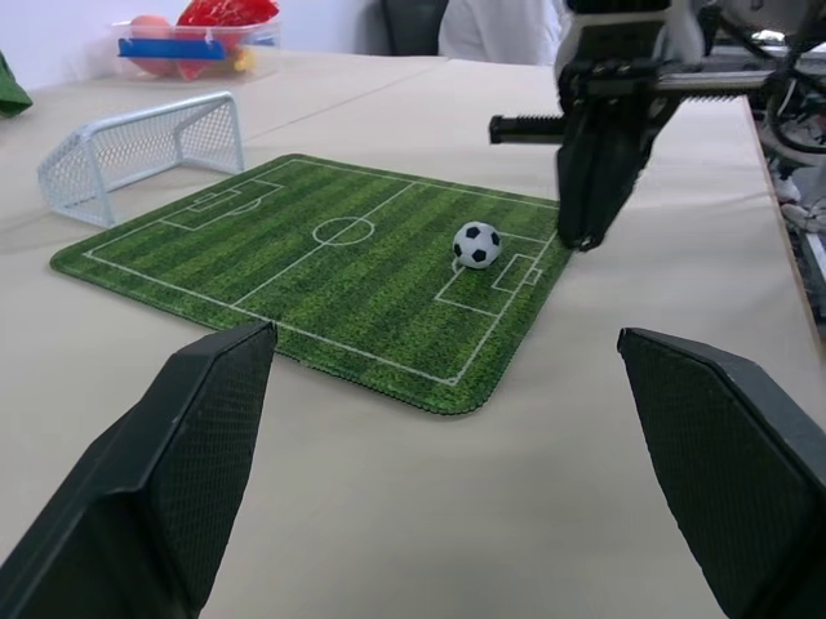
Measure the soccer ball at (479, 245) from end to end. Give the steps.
Actual size ≈ 2.2 cm
Endpoints: (453, 245), (500, 245)
Size in pixels = 500 - 453 = 47 px
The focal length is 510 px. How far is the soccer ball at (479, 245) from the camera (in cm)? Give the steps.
Distance = focal length · actual size / size in pixels = 510 · 2.2 / 47 = 23.9 cm
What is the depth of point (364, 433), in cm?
16.5
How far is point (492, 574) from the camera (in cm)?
12.1
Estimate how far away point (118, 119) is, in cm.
27.9
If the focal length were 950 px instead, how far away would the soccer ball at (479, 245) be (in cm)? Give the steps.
Distance = focal length · actual size / size in pixels = 950 · 2.2 / 47 = 44.5 cm
